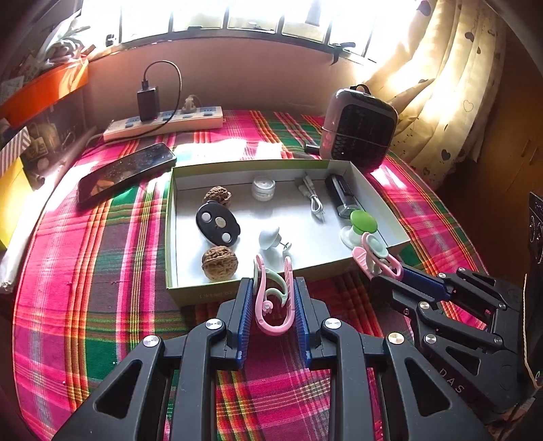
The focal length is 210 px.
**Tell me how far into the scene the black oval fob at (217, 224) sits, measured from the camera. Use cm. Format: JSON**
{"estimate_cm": 17.6}

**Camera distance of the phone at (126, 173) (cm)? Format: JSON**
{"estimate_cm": 22.9}

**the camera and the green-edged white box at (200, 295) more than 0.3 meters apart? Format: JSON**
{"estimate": false}

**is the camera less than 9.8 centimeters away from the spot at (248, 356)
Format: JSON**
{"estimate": false}

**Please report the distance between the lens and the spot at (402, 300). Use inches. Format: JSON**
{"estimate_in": 4.4}

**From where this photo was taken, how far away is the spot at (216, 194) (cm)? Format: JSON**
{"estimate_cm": 19.8}

